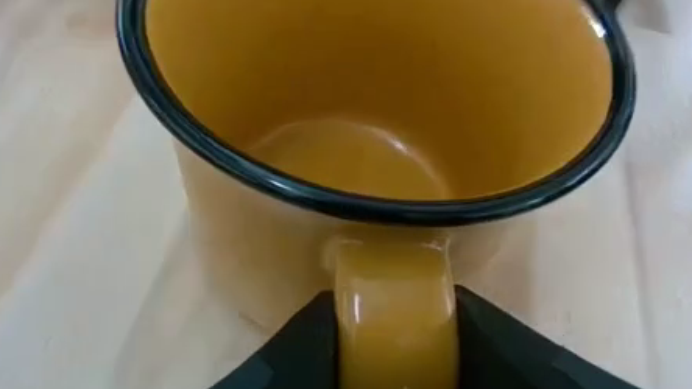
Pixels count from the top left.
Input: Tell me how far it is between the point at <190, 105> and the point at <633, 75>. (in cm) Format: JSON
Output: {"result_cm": 10.7}
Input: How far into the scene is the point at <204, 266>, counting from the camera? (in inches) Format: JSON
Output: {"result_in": 6.8}
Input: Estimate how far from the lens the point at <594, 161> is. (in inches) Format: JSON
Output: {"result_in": 3.9}
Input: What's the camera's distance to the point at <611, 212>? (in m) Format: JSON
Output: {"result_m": 0.218}
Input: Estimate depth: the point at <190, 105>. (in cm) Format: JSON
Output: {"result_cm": 13.2}
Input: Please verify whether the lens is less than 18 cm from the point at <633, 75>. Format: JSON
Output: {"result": true}
